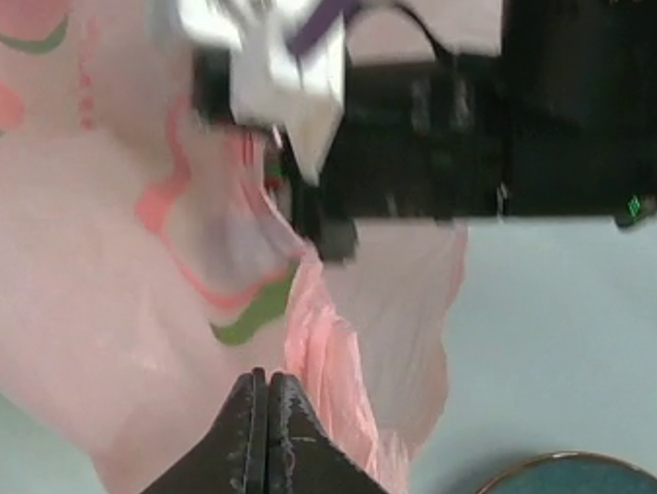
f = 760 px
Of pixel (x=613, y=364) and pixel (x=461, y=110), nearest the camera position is pixel (x=461, y=110).
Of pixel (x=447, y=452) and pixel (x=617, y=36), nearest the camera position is pixel (x=617, y=36).
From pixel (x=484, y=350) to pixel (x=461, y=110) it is ten inches.
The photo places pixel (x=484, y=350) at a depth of eighteen inches.
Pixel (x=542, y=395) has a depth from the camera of eighteen inches.
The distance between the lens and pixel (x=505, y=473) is sixteen inches.
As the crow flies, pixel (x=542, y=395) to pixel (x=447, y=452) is three inches.
